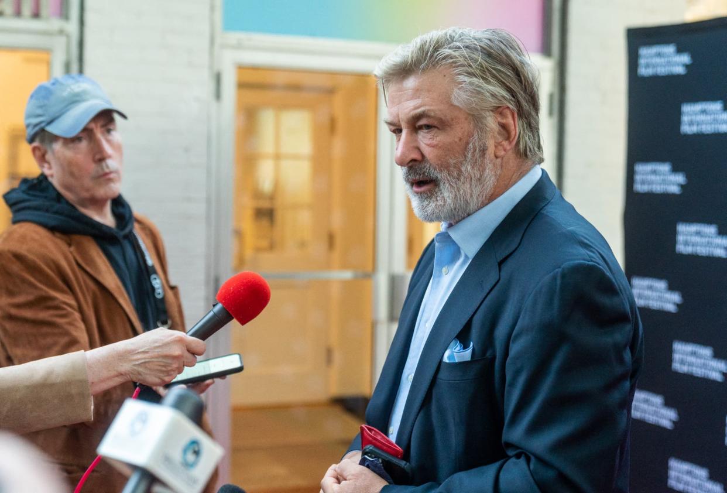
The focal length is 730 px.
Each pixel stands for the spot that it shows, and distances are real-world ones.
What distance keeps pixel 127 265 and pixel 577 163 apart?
2.87 metres

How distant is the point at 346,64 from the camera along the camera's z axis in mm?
3914

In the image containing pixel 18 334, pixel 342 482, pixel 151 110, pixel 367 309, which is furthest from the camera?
pixel 367 309

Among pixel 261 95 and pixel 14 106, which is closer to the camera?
pixel 14 106

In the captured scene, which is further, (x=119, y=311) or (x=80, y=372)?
(x=119, y=311)

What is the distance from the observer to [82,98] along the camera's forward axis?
2.28m

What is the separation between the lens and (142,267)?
2293 mm

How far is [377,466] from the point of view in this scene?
1.39 m

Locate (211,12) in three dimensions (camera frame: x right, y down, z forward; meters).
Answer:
(-0.77, -1.19, 3.69)

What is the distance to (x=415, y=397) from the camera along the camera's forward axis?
139 centimetres

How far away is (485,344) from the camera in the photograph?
1.30 metres

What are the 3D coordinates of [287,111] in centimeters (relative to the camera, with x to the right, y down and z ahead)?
(-65, -115, 621)

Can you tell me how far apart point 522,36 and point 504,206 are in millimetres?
3086

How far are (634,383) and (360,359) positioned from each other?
5027mm

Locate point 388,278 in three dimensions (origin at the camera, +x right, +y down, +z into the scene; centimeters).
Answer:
(14, 18, 413)

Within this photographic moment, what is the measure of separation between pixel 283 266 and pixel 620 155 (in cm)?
306

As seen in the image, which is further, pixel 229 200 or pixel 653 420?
pixel 229 200

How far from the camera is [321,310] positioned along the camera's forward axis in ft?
21.2

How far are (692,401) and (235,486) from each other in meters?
1.86

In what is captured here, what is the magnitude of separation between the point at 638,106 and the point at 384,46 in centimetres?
159

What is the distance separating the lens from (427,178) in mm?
1526

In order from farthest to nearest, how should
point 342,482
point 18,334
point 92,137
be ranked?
point 92,137 → point 18,334 → point 342,482

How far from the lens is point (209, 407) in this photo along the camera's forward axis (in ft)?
12.4
